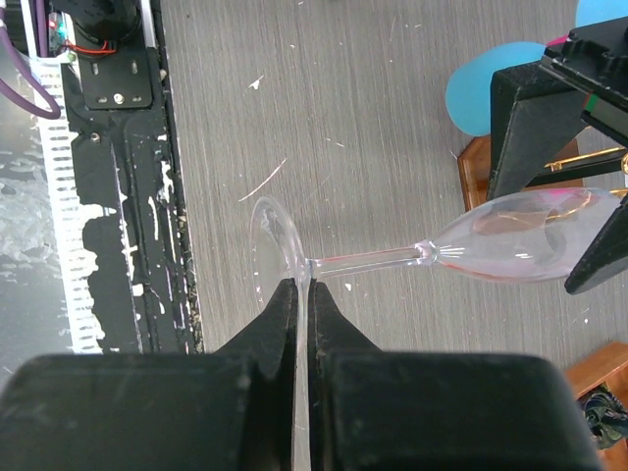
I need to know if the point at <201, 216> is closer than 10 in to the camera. no
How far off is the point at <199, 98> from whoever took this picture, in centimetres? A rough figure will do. 45 cm
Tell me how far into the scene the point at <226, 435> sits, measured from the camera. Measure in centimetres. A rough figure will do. 3 cm
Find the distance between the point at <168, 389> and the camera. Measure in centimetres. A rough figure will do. 3 cm
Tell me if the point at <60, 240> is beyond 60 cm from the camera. no
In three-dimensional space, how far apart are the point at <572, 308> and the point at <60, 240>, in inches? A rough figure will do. 29 in
